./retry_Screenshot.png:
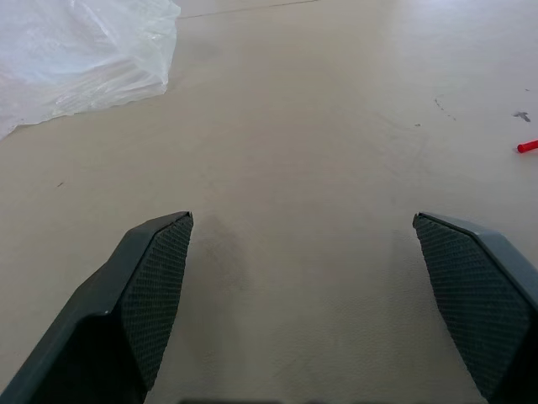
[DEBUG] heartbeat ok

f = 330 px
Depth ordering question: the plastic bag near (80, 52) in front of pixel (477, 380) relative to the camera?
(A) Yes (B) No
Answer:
(B)
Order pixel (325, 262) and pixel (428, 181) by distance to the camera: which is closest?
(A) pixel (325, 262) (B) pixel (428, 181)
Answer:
(A)
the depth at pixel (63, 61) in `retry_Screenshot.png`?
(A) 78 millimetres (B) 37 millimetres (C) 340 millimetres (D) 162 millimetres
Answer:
(D)
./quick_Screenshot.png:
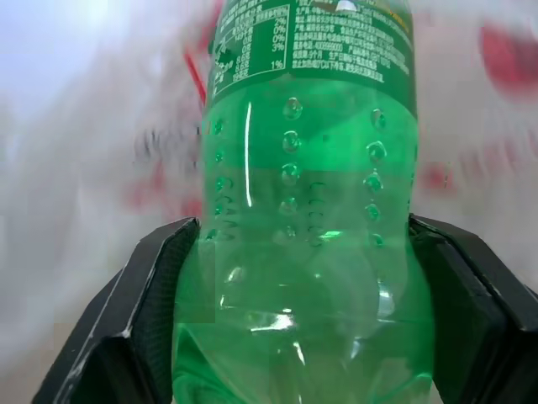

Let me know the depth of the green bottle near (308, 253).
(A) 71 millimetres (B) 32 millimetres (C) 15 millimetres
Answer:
(A)
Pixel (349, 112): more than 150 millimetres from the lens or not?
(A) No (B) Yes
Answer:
(A)
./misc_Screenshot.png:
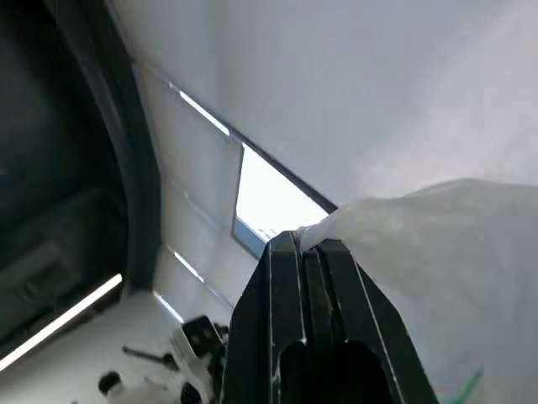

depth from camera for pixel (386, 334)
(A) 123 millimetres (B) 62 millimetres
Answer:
(B)
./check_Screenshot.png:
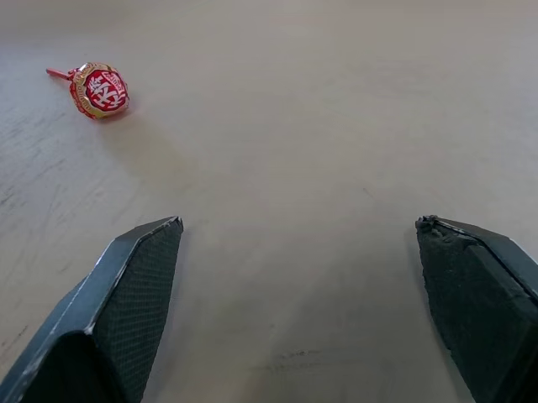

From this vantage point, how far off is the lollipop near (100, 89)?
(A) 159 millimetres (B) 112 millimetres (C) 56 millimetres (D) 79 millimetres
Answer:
(A)
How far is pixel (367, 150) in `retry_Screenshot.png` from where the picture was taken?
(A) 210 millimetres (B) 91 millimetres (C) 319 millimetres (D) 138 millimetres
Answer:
(D)
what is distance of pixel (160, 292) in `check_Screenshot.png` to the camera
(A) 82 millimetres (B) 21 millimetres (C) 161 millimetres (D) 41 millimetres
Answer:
(A)
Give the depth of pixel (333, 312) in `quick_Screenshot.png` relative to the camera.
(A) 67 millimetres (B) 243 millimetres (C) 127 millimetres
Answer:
(A)
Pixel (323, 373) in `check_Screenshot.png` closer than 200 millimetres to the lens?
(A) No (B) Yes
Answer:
(B)
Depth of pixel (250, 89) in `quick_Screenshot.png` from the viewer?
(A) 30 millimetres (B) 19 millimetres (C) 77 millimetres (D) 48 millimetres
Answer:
(C)
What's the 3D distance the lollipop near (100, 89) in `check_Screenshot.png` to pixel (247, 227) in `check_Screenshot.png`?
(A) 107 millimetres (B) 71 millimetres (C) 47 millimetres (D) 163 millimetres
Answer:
(A)
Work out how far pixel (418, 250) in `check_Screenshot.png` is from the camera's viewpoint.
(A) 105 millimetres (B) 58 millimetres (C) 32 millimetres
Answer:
(A)
